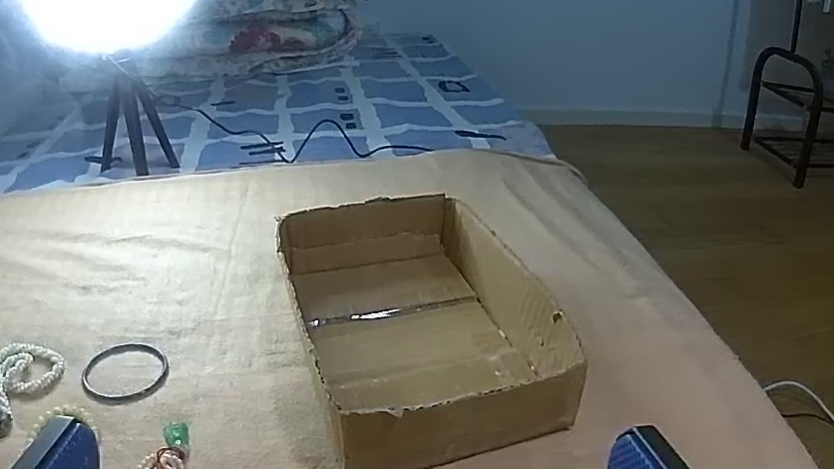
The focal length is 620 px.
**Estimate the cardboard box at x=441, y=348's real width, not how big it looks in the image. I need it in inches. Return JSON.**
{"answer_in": 7.3}

